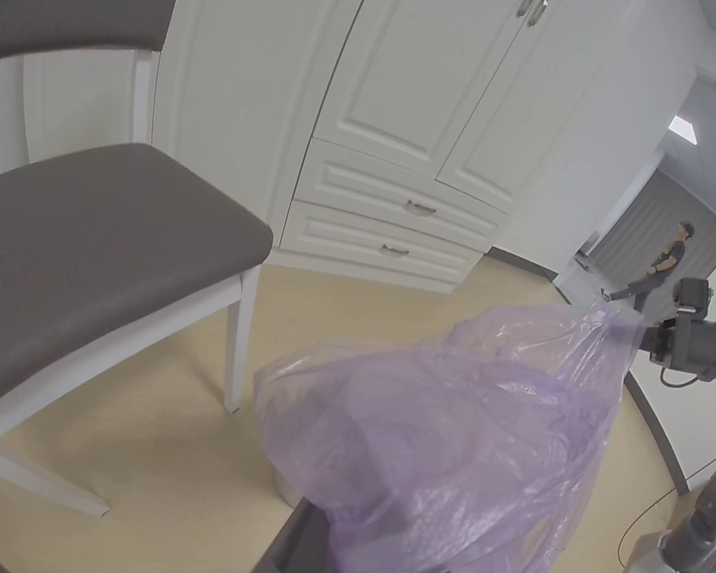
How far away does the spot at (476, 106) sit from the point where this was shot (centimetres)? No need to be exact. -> around 71 cm
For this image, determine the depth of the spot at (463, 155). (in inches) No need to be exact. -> around 32 in
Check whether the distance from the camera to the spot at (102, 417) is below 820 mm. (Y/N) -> Y
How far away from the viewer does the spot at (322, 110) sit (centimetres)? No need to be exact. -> around 65 cm
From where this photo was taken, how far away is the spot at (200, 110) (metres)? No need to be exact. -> around 0.57 m
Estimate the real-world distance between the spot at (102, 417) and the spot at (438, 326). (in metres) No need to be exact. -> around 1.08 m
